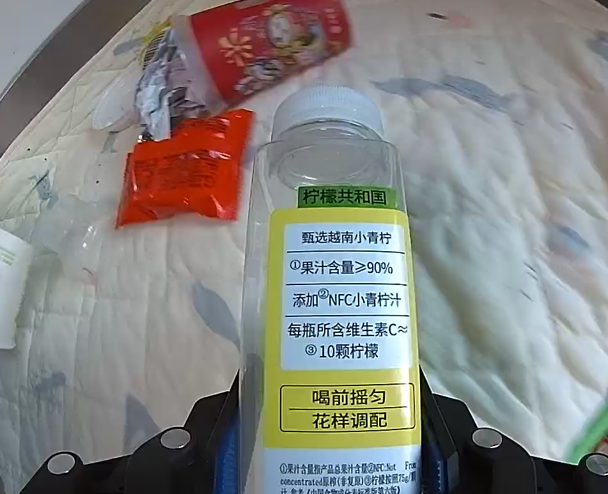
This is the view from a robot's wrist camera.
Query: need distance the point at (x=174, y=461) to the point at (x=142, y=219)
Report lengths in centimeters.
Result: approximately 22 cm
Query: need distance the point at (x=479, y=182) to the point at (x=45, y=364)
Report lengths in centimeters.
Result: approximately 35 cm
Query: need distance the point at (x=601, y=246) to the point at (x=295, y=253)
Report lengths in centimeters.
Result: approximately 16 cm
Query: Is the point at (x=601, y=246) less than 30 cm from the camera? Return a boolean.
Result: true
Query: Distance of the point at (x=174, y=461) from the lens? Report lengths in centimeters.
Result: approximately 7 cm
